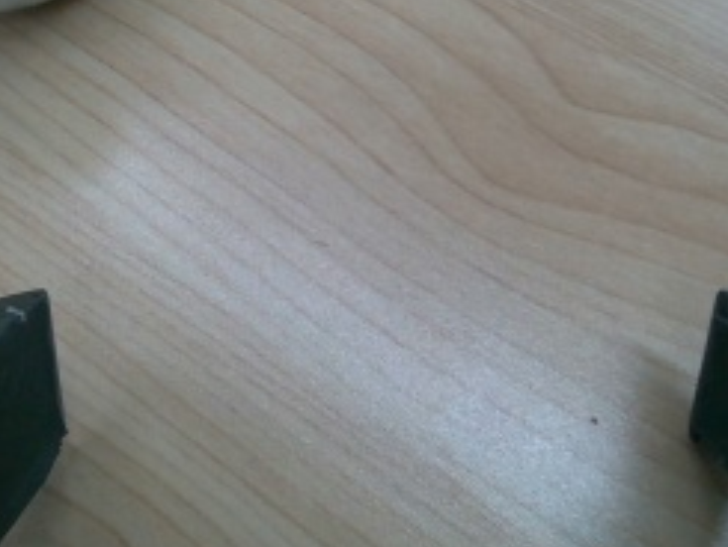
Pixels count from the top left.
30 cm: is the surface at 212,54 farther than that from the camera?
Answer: No
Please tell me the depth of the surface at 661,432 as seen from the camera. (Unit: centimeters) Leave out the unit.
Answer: 10.2
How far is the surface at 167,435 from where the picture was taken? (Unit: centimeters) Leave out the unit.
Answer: 9.9
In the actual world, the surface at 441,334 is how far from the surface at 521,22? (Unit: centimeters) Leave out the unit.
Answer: 7.2
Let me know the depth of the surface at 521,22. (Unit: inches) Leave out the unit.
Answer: 5.4
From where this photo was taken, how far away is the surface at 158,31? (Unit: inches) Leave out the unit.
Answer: 5.3
